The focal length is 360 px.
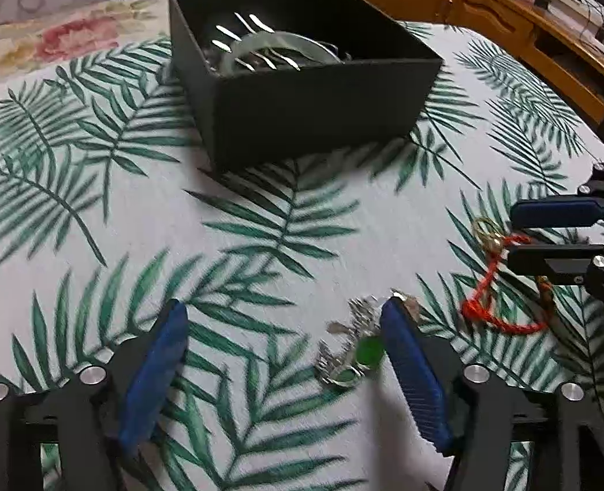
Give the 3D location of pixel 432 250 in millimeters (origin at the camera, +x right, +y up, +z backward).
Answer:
(64, -3, -165)

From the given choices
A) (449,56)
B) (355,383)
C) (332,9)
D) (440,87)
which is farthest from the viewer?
(449,56)

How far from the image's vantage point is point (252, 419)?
0.11 meters

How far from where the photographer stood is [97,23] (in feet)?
2.59

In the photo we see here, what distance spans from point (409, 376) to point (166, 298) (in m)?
0.09

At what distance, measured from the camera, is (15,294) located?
0.12 meters

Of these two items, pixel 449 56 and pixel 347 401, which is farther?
pixel 449 56

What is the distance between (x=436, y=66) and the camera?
163mm

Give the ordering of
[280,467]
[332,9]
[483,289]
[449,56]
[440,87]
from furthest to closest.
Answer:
[449,56] > [440,87] > [332,9] > [483,289] > [280,467]

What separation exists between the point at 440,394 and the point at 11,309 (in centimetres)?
16.0

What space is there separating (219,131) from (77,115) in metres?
0.11

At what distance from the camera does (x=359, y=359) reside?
131 millimetres

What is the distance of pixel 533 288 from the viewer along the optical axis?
6.41 inches

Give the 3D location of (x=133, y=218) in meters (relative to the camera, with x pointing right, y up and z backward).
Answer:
(-0.076, 0.011, -0.148)

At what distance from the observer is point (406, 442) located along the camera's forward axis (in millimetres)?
116

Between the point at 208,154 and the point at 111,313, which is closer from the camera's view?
the point at 111,313

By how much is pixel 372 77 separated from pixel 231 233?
0.320ft

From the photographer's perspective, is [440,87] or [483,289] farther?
[440,87]

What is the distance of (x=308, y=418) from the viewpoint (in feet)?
0.38

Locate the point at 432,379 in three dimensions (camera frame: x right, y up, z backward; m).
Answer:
(0.032, -0.033, -0.078)

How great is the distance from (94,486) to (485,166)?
0.25 meters

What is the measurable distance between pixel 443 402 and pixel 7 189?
21.3 centimetres

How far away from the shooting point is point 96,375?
71mm
